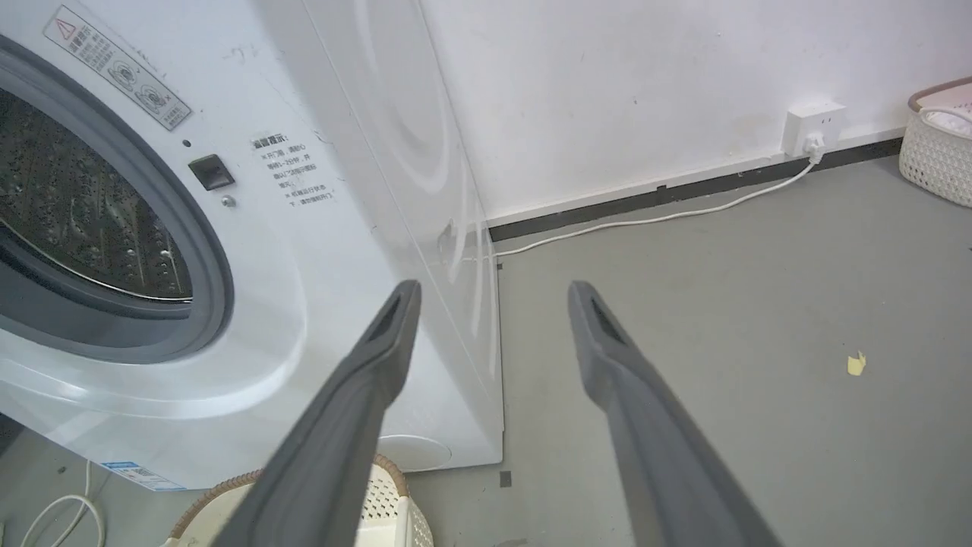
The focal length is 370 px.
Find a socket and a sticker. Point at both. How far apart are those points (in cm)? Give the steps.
Socket: at (811, 118), depth ≈ 69.3 cm
Sticker: at (109, 63), depth ≈ 20.6 cm
Gap across the image ≈ 87.2 cm
Depth gap = 69.3 − 20.6 = 48.7 cm
Straight-line distance = √(gap across the image² + depth gap²) = √(87.2² + 48.7²) = 99.9 cm
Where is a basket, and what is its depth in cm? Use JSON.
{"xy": [386, 498], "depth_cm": 46.9}
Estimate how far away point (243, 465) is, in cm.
50.8
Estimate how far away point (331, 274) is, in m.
0.28
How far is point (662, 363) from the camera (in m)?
0.57
